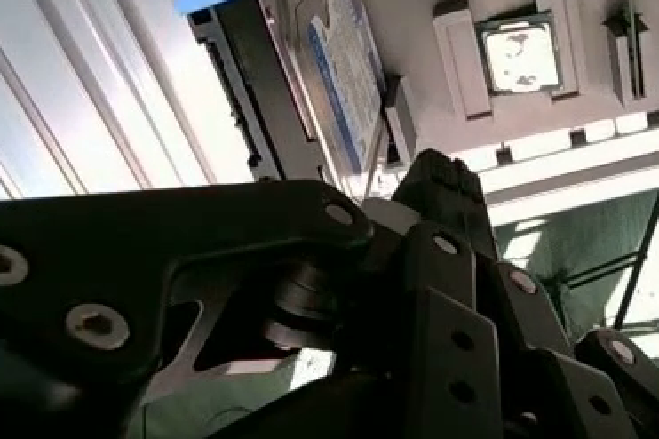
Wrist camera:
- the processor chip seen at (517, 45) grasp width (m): 0.032
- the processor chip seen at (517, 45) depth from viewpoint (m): 0.333
